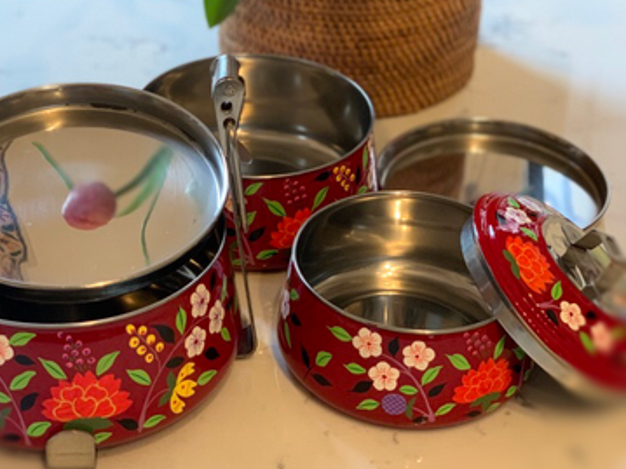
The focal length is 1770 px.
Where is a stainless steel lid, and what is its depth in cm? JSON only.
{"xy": [72, 187], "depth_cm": 87.9}
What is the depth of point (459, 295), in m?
0.942
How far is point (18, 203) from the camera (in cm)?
86.9
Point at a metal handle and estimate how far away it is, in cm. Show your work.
Location: (229, 142)
Opposite edges: (225, 54), (250, 354)
Size in the image = sqrt((250 - 225)^2 + (354 - 54)^2) = 301 px
True size ≈ 15.5 cm
Distance = focal length * true size / size in the image = 1770 * 15.5 / 301 = 91.1 cm
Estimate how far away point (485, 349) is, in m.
0.859
